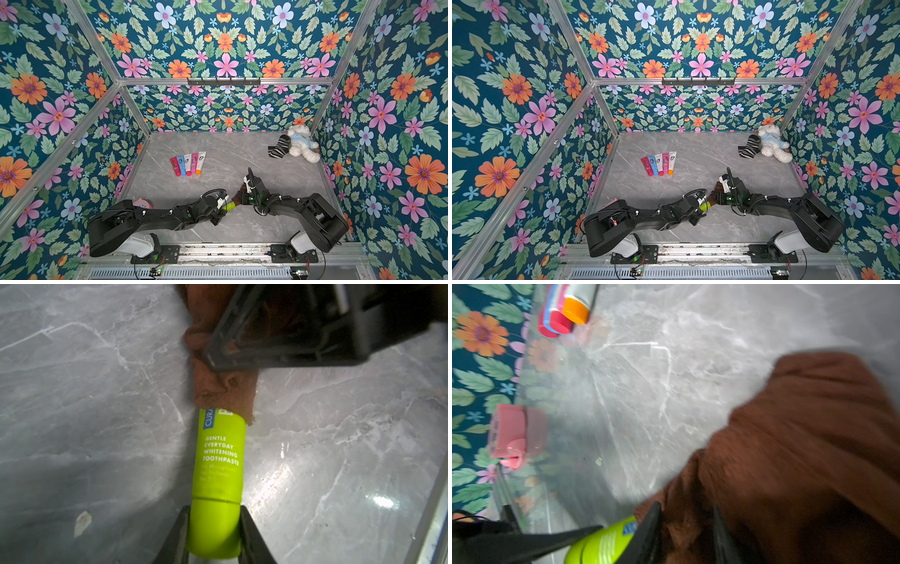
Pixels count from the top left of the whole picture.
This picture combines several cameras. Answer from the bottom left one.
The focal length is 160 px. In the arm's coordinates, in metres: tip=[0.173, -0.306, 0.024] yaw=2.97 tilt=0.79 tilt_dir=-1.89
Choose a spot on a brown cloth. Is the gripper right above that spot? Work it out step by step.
Brown cloth: pixel (223, 393)
Spot straight below the gripper: (217, 513)
Gap right in the image ≈ 0.003 m
Gap up in the image ≈ 0.072 m
Image right, in the arm's axes = (cos(yaw), sin(yaw)) = (cos(2.97), sin(2.97)) = (-0.985, 0.171)
Image up, in the arm's axes = (-sin(yaw), cos(yaw)) = (-0.171, -0.985)
Move = gap right * image right + gap up * image up = 0.003 * (-0.985, 0.171) + 0.072 * (-0.171, -0.985) = (-0.015, -0.070) m
Goal = tip + move = (0.173, -0.306) + (-0.015, -0.070) = (0.158, -0.376) m
Length of the move = sqrt((-0.015)^2 + (-0.070)^2) = 0.072 m
Lined up (within 0.02 m)? 0.072 >= 0.02, so no
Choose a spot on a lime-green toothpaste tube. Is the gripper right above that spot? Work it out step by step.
Lime-green toothpaste tube: pixel (219, 458)
Spot straight below the gripper: (217, 513)
Gap right in the image ≈ -0.001 m
Gap up in the image ≈ 0.028 m
Image right, in the arm's axes = (cos(yaw), sin(yaw)) = (cos(2.97), sin(2.97)) = (-0.985, 0.171)
Image up, in the arm's axes = (-sin(yaw), cos(yaw)) = (-0.171, -0.985)
Move = gap right * image right + gap up * image up = -0.001 * (-0.985, 0.171) + 0.028 * (-0.171, -0.985) = (-0.004, -0.028) m
Goal = tip + move = (0.173, -0.306) + (-0.004, -0.028) = (0.169, -0.334) m
Length of the move = sqrt((-0.004)^2 + (-0.028)^2) = 0.028 m
Lined up (within 0.02 m)? 0.028 >= 0.02, so no
